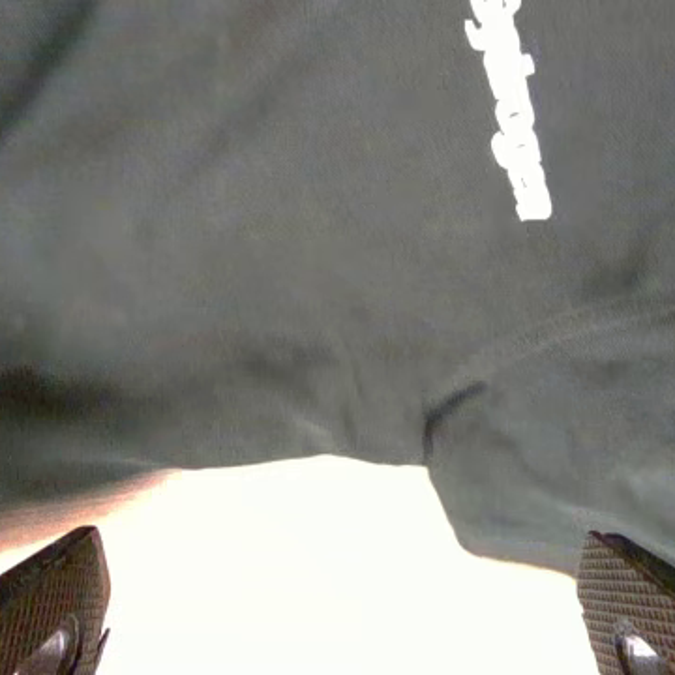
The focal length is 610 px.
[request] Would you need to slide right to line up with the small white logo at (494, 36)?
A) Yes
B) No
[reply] A)
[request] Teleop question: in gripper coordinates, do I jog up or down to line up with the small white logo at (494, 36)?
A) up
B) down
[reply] A)
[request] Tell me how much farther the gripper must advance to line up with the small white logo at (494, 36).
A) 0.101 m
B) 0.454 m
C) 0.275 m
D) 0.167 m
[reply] A)
